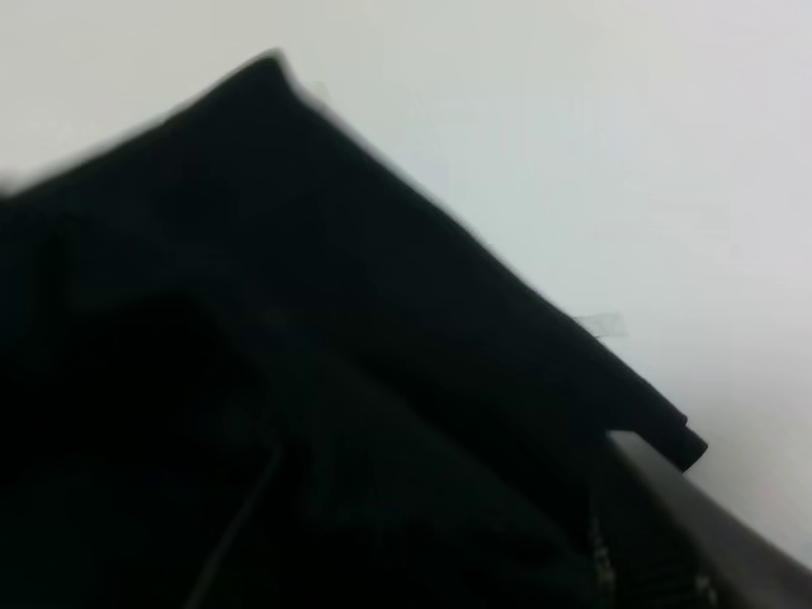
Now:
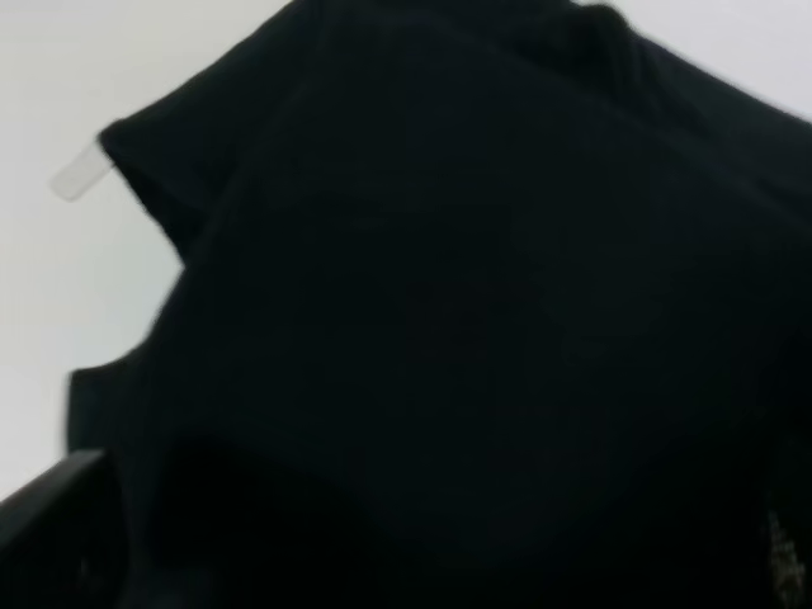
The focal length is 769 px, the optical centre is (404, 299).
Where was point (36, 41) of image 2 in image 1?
out of view
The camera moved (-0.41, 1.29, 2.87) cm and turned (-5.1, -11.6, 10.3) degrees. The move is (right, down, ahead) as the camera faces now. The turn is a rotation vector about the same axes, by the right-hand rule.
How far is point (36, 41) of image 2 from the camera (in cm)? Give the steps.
Same point in image 1: out of view, so can't triangulate
Estimated depth ≈ 26.8 cm
